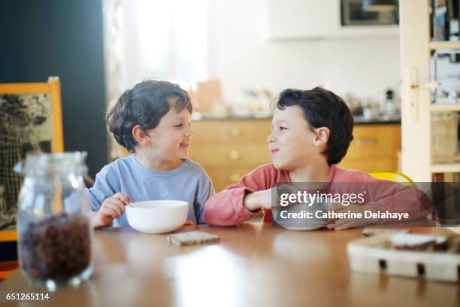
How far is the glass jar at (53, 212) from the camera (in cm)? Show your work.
Edge pixels: (49, 153), (54, 290)
Physical size ≈ 19.1 cm
Apparent size = √((54 - 49)² + (290 - 153)²) = 137 px
Focal length ≈ 550 px
Distance = focal length × physical size / apparent size = 550 × 19.1 / 137 = 76.7 cm
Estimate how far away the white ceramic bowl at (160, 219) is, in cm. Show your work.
Edge pixels: (125, 216), (188, 216)
Physical size ≈ 12.7 cm
Apparent size = 188 - 125 = 63 px
Distance = focal length × physical size / apparent size = 550 × 12.7 / 63 = 110.9 cm
